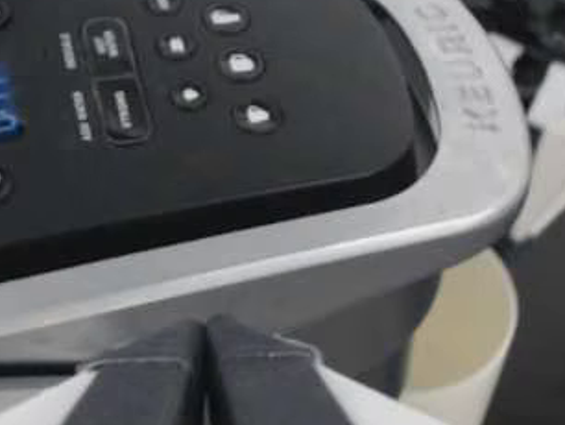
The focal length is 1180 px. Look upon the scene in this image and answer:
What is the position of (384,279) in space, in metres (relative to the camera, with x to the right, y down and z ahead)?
(0.022, 0.015, 0.255)

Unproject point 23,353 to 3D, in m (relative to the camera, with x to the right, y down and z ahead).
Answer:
(-0.052, 0.028, 0.233)

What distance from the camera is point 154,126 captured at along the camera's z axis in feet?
0.824

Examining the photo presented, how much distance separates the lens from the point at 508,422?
53.0 cm

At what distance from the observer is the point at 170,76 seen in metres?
0.261

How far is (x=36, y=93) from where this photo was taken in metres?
0.255

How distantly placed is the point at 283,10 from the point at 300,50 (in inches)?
0.56

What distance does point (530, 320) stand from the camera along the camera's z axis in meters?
0.561

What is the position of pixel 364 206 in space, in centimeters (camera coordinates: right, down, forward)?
(1.7, -0.1, 24.9)

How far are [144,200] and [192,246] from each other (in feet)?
0.045

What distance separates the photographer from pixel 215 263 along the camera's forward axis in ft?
0.775

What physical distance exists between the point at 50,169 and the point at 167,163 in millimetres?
24

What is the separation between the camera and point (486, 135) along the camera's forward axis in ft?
0.874

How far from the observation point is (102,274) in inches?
9.16

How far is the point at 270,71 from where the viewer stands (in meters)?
0.265

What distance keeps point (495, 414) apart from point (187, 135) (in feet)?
1.062

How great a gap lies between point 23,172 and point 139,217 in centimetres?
2.7

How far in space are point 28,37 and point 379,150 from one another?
0.083 meters
